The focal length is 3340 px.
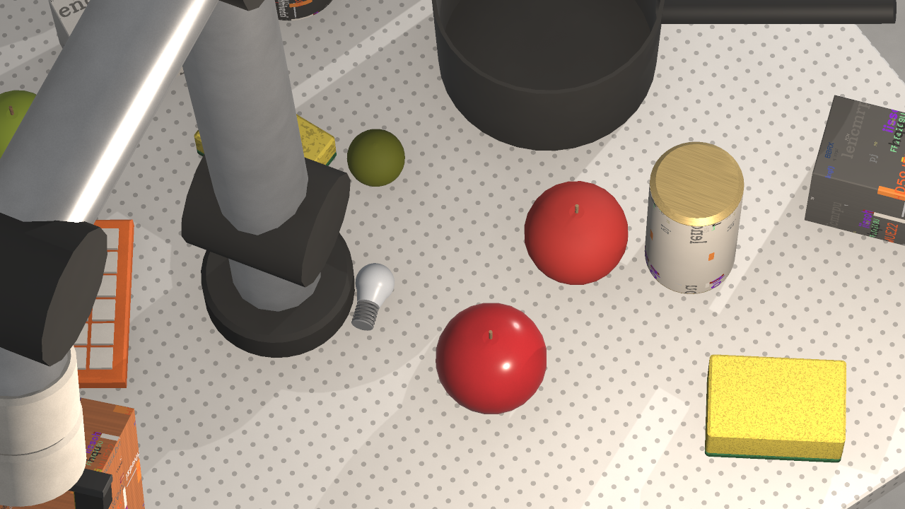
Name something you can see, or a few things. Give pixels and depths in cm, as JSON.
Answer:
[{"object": "can", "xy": [693, 217], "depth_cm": 232.1}, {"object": "sponge", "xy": [775, 408], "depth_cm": 234.6}]

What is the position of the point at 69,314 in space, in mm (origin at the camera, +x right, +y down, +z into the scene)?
(-217, 34, 1894)

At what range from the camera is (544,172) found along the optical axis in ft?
8.118

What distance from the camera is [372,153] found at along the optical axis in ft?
7.996

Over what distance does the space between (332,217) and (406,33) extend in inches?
10.40

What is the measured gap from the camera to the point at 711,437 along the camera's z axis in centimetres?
234.1

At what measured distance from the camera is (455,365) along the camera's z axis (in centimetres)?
234.2

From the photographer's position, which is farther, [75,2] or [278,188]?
[75,2]

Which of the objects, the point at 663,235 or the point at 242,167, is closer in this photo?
the point at 242,167

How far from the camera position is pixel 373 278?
2409mm

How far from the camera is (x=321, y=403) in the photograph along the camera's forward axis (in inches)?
94.46

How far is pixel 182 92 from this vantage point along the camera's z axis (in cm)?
251.0

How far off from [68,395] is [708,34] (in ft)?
2.469

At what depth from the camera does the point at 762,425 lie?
2.340 metres

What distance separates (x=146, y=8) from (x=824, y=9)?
67.4cm

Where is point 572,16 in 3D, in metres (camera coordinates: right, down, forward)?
(0.091, -0.180, 2.526)

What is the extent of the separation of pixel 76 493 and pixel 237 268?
0.381 meters

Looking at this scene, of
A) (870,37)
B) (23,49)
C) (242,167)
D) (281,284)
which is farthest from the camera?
(870,37)
